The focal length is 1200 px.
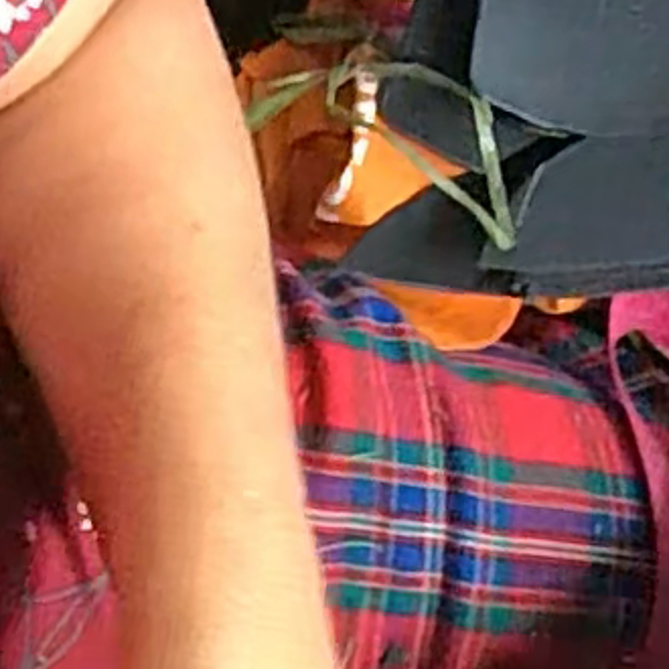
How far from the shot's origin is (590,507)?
0.466 metres

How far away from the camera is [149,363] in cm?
26.1

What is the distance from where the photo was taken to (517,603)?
0.452 meters

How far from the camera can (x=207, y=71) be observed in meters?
0.313

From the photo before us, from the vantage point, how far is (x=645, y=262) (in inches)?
18.86

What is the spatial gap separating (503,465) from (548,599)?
0.053m

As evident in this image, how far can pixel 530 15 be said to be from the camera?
49.1 centimetres

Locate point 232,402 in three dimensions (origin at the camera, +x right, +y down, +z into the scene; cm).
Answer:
(-2.2, 1.4, 26.0)

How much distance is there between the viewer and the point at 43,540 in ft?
1.085

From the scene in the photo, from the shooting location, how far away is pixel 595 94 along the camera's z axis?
49.4 cm

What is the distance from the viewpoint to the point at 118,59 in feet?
0.977

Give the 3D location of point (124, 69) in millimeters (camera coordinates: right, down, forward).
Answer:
(-53, -66, 297)

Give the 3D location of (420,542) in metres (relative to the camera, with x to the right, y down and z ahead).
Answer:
(0.032, 0.075, 0.442)
